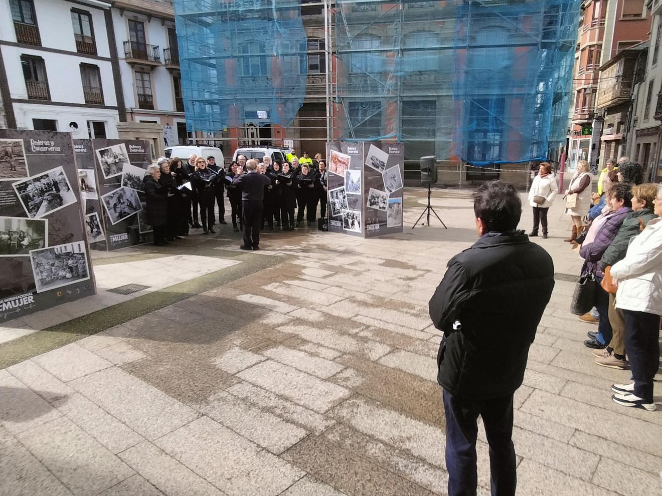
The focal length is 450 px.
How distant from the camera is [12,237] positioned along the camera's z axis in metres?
5.25

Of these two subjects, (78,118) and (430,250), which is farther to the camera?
(78,118)

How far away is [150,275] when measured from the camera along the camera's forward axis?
7.32 meters

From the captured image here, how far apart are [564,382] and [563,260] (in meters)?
4.63

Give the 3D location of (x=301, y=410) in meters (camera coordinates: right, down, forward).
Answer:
(-0.21, 1.26, 3.45)

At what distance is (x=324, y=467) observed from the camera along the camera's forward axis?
9.16 ft

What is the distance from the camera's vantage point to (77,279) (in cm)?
607

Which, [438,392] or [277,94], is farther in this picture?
[277,94]

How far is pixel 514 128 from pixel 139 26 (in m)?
23.0

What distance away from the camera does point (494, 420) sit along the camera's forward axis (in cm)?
207

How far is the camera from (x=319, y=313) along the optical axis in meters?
5.51

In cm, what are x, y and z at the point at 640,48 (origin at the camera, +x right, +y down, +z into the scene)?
(1930, -1234, 2761)

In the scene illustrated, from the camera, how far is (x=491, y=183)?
215 cm

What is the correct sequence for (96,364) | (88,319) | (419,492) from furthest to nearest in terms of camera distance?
1. (88,319)
2. (96,364)
3. (419,492)

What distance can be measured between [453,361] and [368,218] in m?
7.99

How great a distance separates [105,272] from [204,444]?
5.29 m

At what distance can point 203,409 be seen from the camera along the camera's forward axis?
3495 millimetres

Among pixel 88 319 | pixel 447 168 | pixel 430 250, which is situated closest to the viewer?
pixel 88 319

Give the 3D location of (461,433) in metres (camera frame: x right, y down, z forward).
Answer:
(0.61, 0.87, 2.05)

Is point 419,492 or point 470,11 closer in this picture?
point 419,492

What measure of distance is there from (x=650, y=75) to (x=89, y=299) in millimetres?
30173

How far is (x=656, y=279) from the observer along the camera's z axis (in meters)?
3.13

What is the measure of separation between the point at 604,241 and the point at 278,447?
3.31 m
